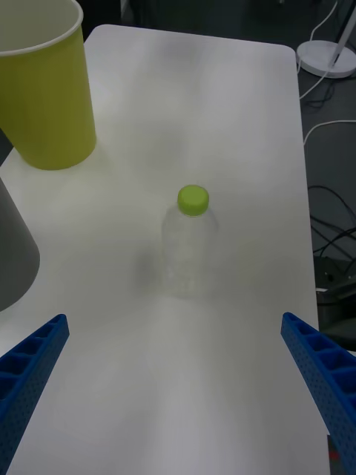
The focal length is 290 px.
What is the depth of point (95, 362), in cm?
39.4
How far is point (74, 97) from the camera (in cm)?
47.4
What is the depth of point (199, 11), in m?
2.664
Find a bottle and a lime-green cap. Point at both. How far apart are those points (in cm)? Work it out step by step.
Bottle: pixel (188, 233), depth ≈ 30.3 cm
Lime-green cap: pixel (189, 200), depth ≈ 28.0 cm
Offset in the image plane ≈ 3.1 cm
Depth offset = 30.3 - 28.0 = 2.3 cm
Straight-line distance = sqrt(offset in the image plane^2 + depth offset^2) = sqrt(3.1^2 + 2.3^2) = 3.9 cm
